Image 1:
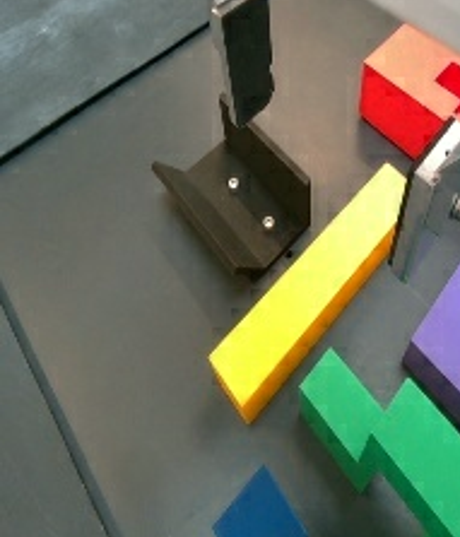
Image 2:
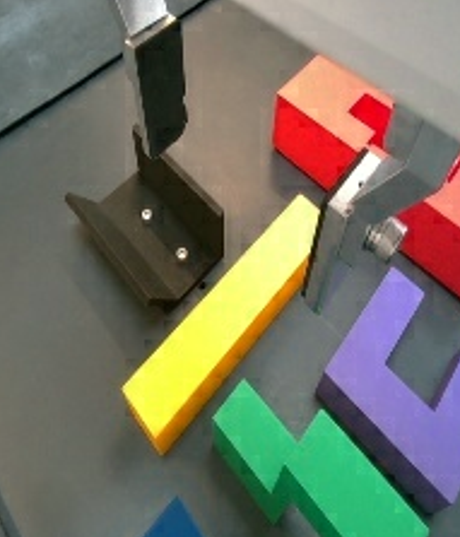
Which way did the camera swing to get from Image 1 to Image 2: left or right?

right

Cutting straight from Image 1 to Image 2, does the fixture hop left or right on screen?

left

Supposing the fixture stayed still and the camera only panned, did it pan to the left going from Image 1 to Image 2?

no

